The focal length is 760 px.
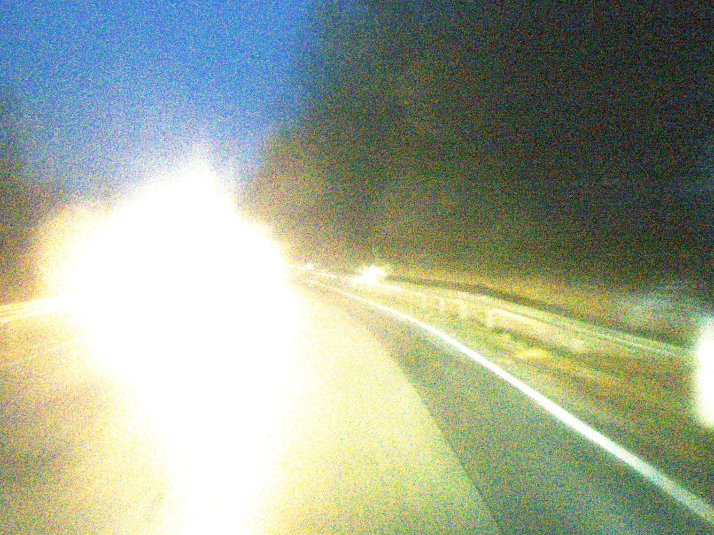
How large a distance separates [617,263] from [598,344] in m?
6.08

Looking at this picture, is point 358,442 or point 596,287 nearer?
point 358,442

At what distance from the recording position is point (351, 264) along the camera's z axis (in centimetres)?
4876

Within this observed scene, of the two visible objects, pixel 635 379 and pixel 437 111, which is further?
pixel 437 111

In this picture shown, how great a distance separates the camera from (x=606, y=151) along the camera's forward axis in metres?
18.9

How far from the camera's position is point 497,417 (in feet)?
25.4

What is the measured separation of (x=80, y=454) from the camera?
21.1 feet

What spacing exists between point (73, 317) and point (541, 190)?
1633 cm

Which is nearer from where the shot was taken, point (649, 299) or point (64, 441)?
point (64, 441)

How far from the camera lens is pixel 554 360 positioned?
38.3 ft

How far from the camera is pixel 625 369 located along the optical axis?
1109cm

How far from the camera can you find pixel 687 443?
6.61 metres

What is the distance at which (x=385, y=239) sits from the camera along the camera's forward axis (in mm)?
47922

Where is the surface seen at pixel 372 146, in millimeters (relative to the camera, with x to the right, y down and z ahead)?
(861, -6247, 40968)

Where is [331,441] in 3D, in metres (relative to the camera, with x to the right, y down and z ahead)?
(-0.23, 1.48, 6.77)

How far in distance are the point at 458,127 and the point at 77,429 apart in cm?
2628

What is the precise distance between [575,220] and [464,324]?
6246 millimetres

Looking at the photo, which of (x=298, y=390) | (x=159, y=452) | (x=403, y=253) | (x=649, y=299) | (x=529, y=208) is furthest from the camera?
(x=403, y=253)

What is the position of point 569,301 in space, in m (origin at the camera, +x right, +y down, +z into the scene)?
(4.90, 0.75, 17.53)

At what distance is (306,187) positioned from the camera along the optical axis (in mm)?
62946

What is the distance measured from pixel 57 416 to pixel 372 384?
12.8 feet

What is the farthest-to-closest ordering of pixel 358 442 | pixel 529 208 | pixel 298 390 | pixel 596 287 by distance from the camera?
pixel 529 208 → pixel 596 287 → pixel 298 390 → pixel 358 442

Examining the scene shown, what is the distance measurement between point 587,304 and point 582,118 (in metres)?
6.05
